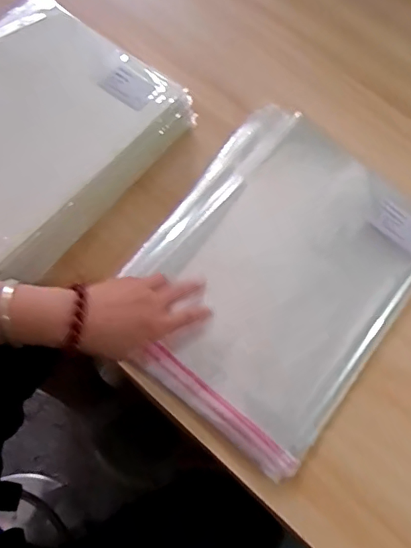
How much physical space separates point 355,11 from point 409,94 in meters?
0.175

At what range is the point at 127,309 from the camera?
443 mm

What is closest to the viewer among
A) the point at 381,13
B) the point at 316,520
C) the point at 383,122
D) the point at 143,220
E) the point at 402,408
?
the point at 316,520

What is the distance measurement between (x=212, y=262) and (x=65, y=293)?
169 millimetres

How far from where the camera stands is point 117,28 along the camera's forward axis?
851 millimetres

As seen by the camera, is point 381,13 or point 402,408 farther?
point 381,13

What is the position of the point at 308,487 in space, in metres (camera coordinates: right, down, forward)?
(0.097, 0.201, 0.483)

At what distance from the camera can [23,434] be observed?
122.5 centimetres

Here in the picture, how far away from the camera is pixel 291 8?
28.68 inches

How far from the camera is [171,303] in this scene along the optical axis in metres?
0.479

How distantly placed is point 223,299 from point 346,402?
0.537 feet

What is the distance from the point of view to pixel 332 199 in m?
0.571

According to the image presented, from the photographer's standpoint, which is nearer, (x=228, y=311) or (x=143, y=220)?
(x=228, y=311)

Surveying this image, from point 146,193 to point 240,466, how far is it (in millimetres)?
317

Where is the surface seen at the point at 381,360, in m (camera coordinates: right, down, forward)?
(0.187, 0.091, 0.537)

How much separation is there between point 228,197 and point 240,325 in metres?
0.149

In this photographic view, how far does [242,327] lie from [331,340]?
97mm

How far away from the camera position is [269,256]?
55.0 centimetres

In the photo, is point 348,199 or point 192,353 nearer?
point 192,353

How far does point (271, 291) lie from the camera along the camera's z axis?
54.1cm

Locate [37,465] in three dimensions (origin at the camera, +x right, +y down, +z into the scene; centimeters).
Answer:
(-40.5, 46.1, 121.2)

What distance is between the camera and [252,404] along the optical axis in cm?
50.3

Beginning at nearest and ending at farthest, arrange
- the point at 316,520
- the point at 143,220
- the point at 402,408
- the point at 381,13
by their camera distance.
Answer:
1. the point at 316,520
2. the point at 402,408
3. the point at 143,220
4. the point at 381,13
